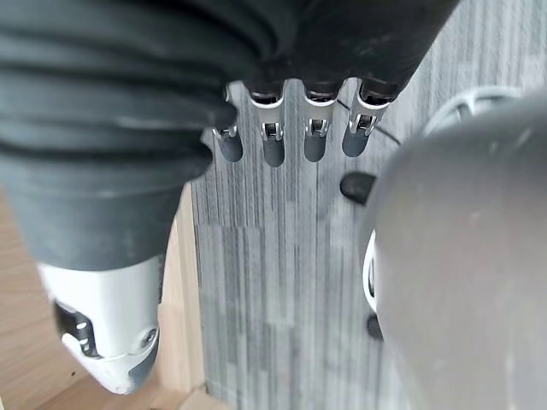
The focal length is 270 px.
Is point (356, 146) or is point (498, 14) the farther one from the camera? point (498, 14)
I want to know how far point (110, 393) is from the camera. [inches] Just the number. 28.5
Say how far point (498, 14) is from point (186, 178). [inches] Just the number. 27.1
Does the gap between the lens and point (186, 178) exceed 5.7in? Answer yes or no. No
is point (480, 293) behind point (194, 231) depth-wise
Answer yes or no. No
